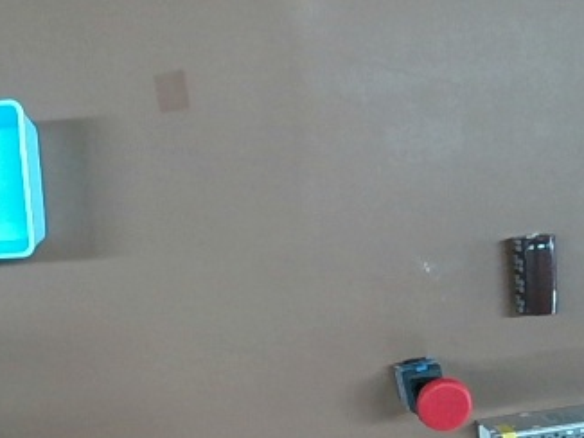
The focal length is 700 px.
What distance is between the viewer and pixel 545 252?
558 mm

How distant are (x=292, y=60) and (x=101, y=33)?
5.84 inches

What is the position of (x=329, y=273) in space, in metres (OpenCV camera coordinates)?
(0.029, 0.045, 0.564)

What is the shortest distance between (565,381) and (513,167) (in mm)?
179

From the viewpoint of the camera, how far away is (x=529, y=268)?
561 mm

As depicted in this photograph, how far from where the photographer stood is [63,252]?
53.7 centimetres

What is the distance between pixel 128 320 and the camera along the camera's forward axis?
54.4 centimetres

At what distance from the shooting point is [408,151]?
57.0cm

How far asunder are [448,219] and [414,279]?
0.175ft

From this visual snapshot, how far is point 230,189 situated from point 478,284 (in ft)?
0.695

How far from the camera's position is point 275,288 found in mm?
559

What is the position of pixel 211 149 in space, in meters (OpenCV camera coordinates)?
(-0.064, -0.053, 0.551)

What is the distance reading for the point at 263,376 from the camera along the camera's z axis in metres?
0.559

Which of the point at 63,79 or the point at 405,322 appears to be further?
the point at 405,322

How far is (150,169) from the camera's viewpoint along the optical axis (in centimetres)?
54.5

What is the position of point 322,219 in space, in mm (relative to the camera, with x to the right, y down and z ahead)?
(22, 2, 563)

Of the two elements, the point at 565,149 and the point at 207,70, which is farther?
the point at 565,149

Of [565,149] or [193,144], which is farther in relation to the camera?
[565,149]

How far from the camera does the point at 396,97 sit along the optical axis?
56.8cm

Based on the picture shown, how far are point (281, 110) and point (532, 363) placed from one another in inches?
11.32

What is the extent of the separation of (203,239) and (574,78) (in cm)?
31.1
